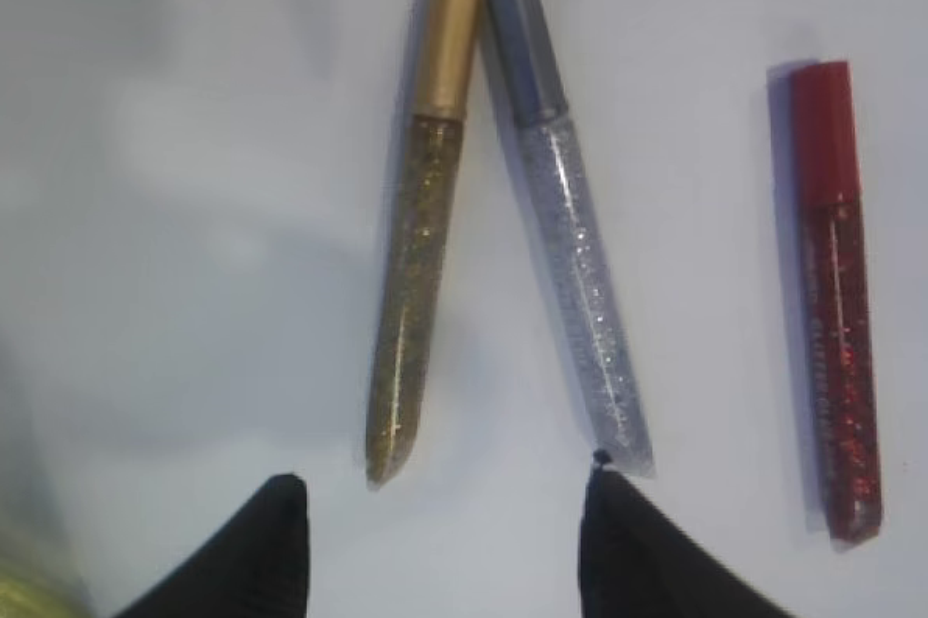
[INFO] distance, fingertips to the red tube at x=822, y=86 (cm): 14
